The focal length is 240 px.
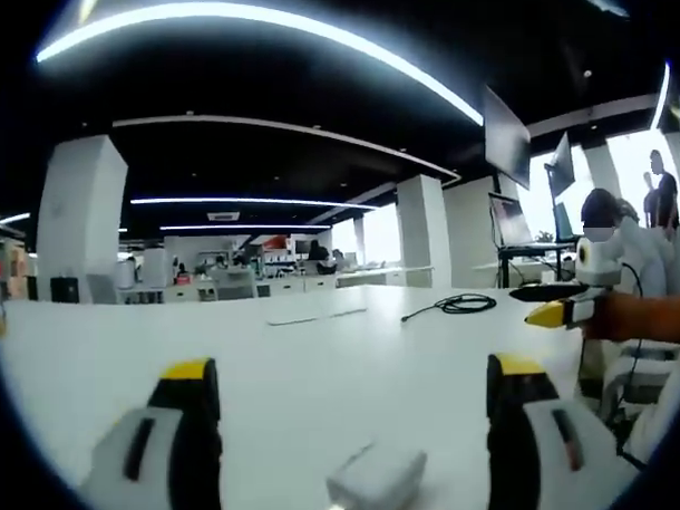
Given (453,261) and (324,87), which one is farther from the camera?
(453,261)

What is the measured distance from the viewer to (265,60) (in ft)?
5.22

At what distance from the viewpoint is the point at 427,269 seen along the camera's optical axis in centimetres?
409.9

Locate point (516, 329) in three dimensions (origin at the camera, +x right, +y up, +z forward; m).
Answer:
(0.307, -0.133, 0.310)

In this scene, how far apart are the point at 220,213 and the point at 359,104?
4555mm

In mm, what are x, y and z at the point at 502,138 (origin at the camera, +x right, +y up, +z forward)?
(666, 479, 711)

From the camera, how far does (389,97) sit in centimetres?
235.0

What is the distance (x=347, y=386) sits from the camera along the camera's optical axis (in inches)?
9.60

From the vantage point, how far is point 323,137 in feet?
10.40

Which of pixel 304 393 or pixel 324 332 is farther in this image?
pixel 324 332

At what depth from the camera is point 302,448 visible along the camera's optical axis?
5.39 inches

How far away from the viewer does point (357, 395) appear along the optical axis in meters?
0.22

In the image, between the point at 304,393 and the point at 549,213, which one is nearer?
the point at 304,393

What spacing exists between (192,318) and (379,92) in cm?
282.2

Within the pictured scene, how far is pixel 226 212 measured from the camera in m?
5.51

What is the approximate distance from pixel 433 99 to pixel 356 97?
3.276 feet

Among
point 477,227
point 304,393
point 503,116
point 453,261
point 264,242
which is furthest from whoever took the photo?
point 264,242

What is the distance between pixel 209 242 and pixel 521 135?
262.99 inches

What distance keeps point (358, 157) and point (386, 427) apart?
4158 mm

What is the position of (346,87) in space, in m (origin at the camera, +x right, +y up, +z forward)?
(0.051, 1.878, 2.159)

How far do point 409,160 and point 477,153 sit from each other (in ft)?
4.57

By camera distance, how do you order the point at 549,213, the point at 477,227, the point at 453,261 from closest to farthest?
1. the point at 549,213
2. the point at 477,227
3. the point at 453,261

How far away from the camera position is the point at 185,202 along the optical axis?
4414mm
